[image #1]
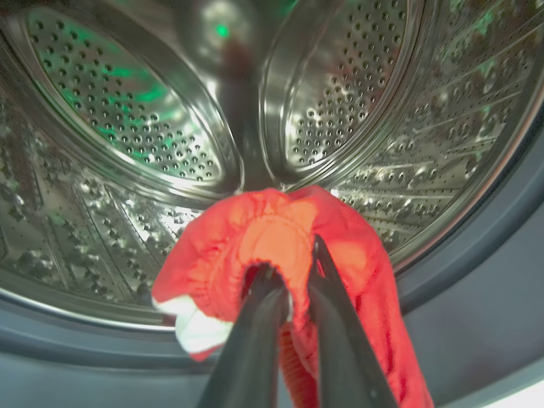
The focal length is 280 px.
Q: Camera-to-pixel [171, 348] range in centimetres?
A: Around 20.2 centimeters.
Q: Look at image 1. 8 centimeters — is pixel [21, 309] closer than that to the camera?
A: no
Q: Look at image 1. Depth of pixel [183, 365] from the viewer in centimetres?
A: 19.9 centimeters, roughly.
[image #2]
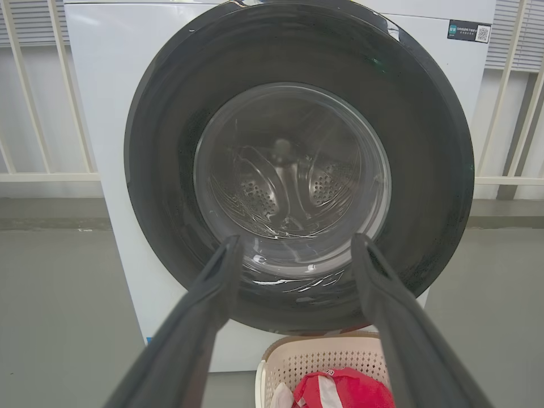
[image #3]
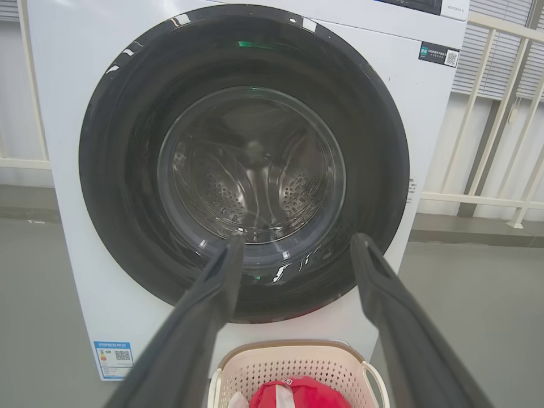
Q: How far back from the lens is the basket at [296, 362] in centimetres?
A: 56.4 centimeters from the camera.
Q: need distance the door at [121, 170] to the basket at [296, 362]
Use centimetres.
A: roughly 47.9 centimeters
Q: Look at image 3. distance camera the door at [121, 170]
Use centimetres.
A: That's 40.4 centimeters.
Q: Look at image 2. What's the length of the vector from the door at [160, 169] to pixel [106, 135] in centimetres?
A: Roughly 9.6 centimeters in a straight line.
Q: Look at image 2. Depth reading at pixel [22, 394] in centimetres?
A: Roughly 60.8 centimeters from the viewpoint.
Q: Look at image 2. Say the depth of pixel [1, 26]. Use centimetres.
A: Its depth is about 97.7 centimeters.
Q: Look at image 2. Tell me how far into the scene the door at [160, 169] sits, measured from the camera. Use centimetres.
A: Roughly 42.2 centimeters from the viewpoint.
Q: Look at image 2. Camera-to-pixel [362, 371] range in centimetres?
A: 56.2 centimeters, roughly.
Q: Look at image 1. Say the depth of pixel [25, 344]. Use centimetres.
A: I'd estimate 17.2 centimeters.
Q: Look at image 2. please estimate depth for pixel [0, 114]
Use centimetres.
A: Close to 115.2 centimeters.
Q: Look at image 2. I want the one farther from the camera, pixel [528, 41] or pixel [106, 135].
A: That's pixel [528, 41].
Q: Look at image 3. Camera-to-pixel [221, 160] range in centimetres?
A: Around 46.3 centimeters.
